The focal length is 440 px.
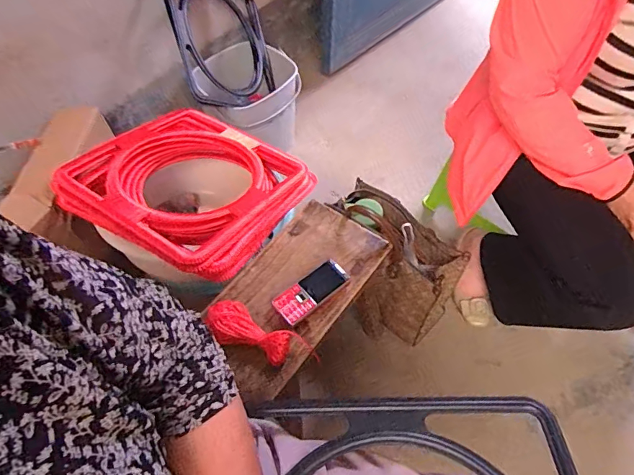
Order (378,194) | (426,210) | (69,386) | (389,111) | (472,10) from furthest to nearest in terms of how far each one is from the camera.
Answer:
(472,10) > (389,111) > (426,210) > (378,194) > (69,386)

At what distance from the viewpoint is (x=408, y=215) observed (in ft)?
3.012

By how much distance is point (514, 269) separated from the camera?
939mm

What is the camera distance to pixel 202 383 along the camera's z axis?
364mm

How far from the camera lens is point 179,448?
0.350 metres

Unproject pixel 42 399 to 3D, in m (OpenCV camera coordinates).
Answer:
(-0.136, 0.080, 0.215)

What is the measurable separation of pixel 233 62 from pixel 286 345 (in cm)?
93.5

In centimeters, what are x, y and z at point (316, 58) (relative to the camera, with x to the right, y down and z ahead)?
(-0.1, -64.4, 156.7)

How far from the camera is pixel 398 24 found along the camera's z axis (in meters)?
1.794

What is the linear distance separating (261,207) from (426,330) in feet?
1.601

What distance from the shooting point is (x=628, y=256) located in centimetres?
79.3

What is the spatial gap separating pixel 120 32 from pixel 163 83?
14.7 cm

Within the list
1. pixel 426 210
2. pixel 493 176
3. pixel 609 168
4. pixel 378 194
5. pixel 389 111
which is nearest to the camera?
pixel 609 168

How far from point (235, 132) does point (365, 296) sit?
441 mm

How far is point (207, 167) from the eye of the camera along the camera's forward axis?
104.6 cm

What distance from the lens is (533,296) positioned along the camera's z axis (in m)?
0.907

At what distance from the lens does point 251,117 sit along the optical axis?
3.671ft

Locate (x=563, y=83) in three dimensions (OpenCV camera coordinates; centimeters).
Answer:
(37.9, -23.8, 67.0)

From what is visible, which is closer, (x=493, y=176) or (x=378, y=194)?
(x=493, y=176)

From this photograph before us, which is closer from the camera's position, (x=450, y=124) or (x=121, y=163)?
(x=121, y=163)

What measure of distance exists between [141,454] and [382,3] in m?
1.618

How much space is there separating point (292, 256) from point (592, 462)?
705mm

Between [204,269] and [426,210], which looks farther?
[426,210]
